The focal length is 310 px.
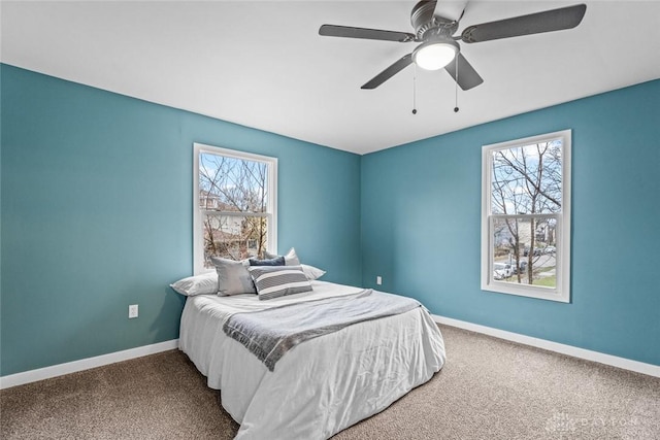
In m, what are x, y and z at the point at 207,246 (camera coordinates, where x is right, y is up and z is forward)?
(-1.35, -0.30, 3.47)

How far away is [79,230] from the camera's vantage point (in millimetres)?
2678

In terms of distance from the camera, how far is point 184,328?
296 cm

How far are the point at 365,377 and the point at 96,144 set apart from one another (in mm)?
2935

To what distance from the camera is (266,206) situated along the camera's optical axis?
4.02 m

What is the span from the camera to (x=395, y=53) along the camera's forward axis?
7.43 ft

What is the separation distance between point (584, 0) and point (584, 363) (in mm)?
2893

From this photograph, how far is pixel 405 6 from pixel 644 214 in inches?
106

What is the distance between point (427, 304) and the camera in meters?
4.23

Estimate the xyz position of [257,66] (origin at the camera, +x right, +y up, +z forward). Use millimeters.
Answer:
(-562, 1188, 2432)

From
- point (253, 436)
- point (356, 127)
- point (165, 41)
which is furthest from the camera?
point (356, 127)

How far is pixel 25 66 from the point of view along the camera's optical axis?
2436mm

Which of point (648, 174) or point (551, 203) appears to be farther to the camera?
point (551, 203)

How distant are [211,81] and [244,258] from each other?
6.47 feet

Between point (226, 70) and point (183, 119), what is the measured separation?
3.48ft

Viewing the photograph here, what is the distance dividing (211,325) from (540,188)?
11.4 feet

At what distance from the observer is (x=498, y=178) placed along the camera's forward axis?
367 centimetres

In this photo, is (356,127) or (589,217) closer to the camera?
(589,217)

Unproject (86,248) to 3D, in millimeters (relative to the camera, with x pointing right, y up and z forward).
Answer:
(-2097, -248, 2705)

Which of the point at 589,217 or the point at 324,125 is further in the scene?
the point at 324,125

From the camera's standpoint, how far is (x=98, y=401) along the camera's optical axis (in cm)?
221

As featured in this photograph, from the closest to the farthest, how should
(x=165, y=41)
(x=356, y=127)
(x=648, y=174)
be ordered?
1. (x=165, y=41)
2. (x=648, y=174)
3. (x=356, y=127)

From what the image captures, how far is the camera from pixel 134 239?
2951 mm
